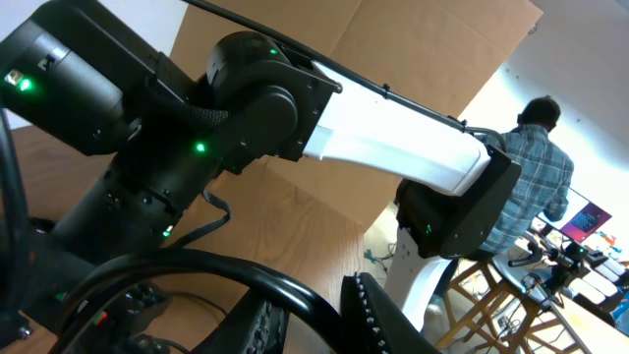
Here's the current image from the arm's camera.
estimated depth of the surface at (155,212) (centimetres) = 20
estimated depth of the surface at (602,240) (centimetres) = 309
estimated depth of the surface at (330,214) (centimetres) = 105
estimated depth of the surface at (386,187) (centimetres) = 105
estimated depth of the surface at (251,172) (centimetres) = 99
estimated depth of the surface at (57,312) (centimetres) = 17
